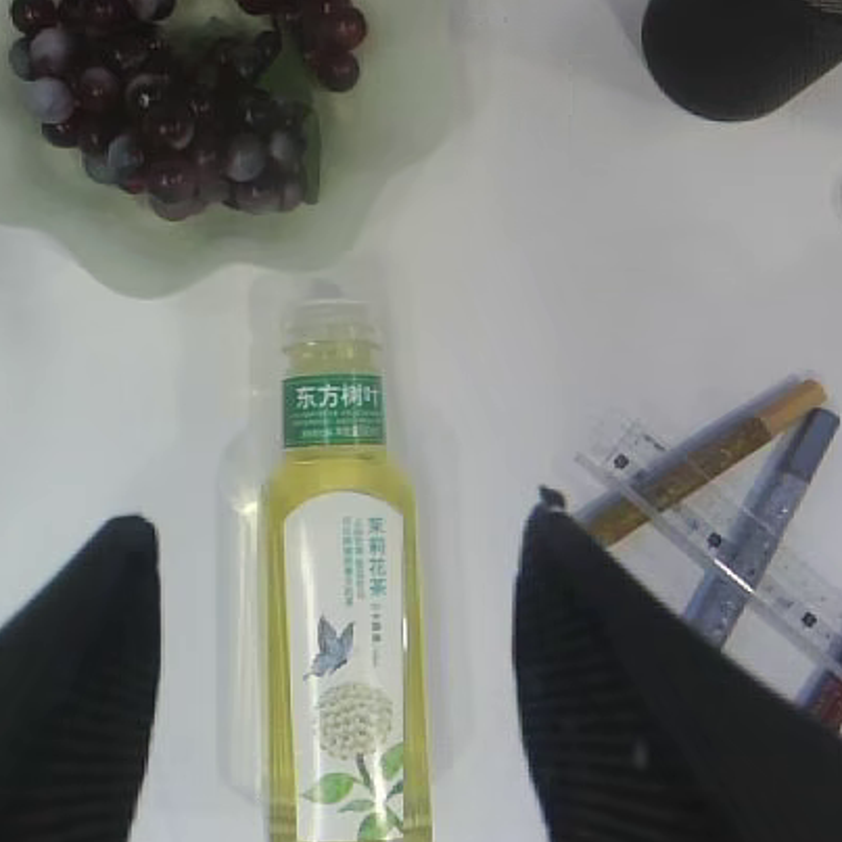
lateral/vertical alignment correction for the bottle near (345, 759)
I need it in mm. 5 millimeters right and 200 millimeters down.
Robot self-check: advance 200 millimeters in gripper direction; still short of the ruler? Yes.
Which way, and how far, should the hand shift sideways to be centered on the ruler? I need it in mm. 162 millimeters right.
Tell me how much farther the gripper must advance to line up with the bottle. I need it in mm. 179 millimeters.
